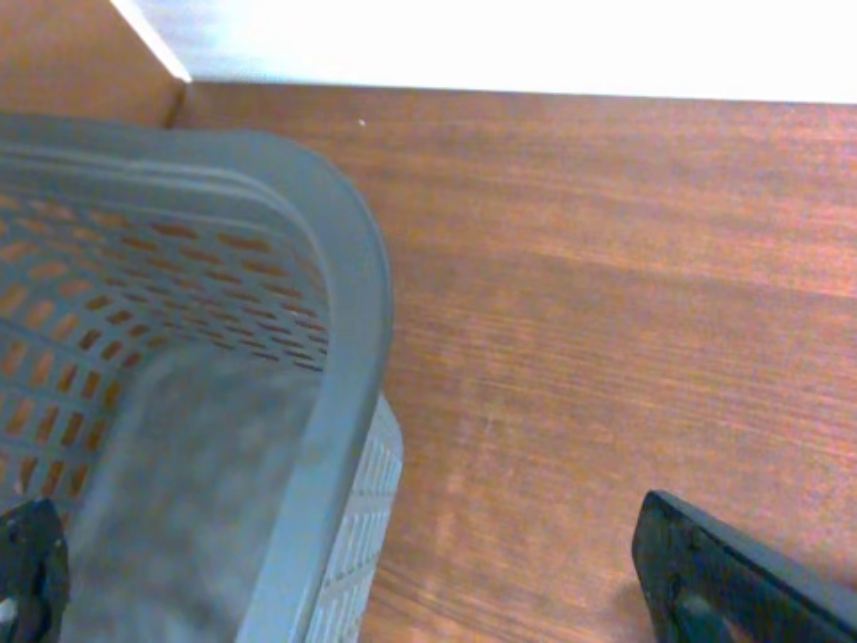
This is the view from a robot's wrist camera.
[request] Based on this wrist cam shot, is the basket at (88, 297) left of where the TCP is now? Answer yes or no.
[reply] Yes.
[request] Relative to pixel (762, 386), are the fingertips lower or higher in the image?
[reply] Lower.
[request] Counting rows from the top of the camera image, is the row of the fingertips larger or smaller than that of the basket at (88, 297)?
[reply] Larger.
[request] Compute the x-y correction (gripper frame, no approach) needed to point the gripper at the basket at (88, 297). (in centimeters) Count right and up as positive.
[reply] -18, -8
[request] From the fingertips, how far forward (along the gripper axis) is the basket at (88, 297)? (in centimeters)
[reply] 28
